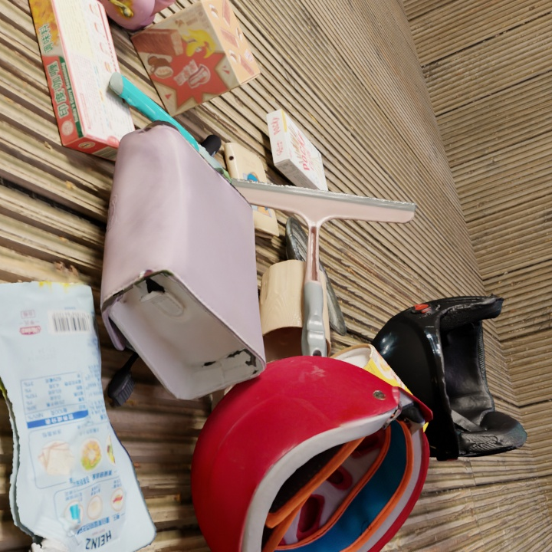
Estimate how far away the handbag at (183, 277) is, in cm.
58.3
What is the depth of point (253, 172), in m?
0.880
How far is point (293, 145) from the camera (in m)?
1.036
